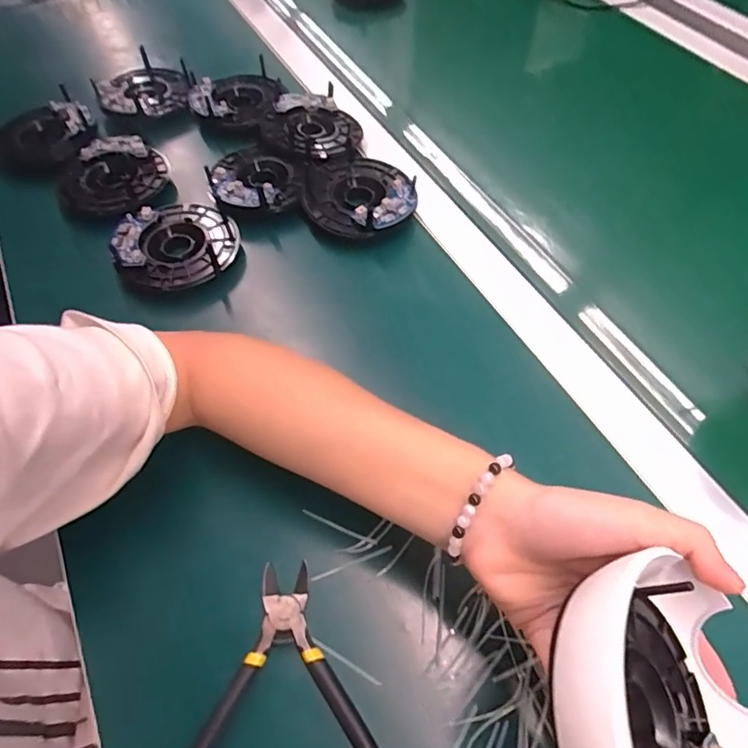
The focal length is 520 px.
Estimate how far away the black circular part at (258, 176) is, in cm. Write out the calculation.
Edges: (207, 179), (300, 179)
True size ~ 8.6 cm
Apparent size = 300 - 207 = 93 px
Distance = focal length * true size / apparent size = 520 * 8.6 / 93 = 48.1 cm
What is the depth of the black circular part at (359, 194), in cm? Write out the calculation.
Edges: (301, 199), (417, 199)
True size ~ 10.3 cm
Apparent size = 417 - 301 = 116 px
Distance = focal length * true size / apparent size = 520 * 10.3 / 116 = 46.2 cm
